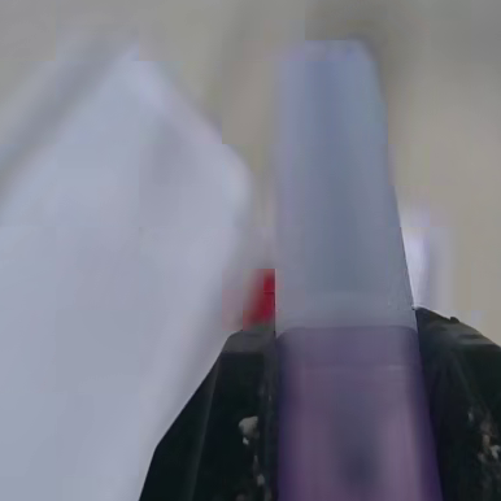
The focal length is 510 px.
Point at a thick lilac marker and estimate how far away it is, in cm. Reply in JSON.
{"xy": [358, 470], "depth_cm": 7.7}
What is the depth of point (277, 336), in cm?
9.1
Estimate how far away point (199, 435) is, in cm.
6.6
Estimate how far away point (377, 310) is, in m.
0.092
